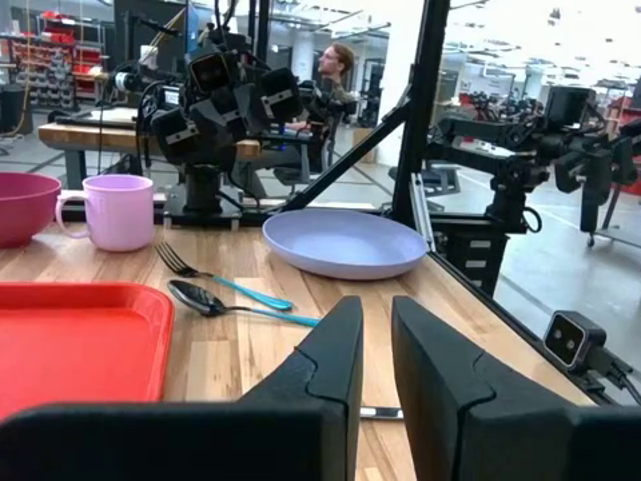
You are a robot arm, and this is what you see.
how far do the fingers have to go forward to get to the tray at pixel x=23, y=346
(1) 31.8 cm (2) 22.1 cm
2
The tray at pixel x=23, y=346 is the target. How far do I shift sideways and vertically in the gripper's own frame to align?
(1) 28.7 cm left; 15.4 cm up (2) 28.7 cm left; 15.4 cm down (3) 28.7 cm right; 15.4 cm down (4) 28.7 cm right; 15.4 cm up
2
